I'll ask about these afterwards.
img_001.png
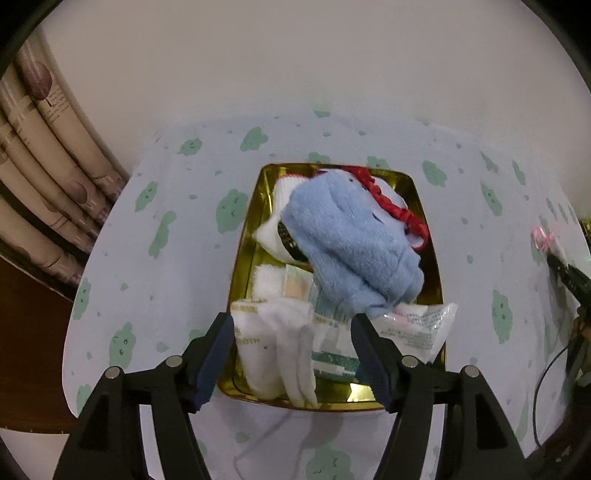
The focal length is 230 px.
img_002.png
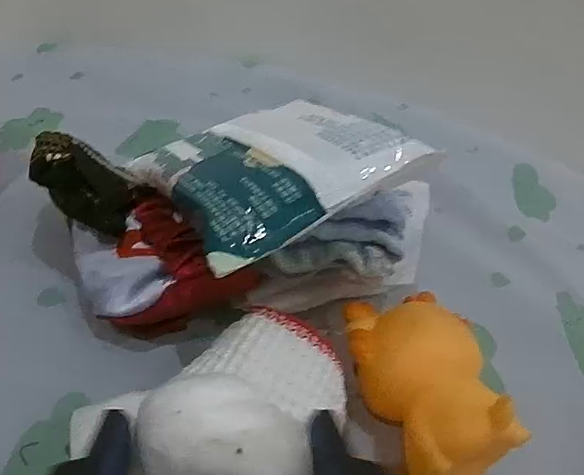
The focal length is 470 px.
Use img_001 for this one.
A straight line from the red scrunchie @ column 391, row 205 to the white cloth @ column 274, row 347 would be 6 inches long.
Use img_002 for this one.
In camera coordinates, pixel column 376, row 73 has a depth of 16 inches.
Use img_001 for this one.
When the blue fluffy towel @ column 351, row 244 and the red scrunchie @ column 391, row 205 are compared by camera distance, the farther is the red scrunchie.
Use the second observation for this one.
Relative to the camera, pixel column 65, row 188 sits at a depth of 7 inches.
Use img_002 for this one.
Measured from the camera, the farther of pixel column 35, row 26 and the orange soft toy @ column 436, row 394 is pixel column 35, row 26.
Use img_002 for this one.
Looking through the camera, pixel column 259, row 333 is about 6 inches away.
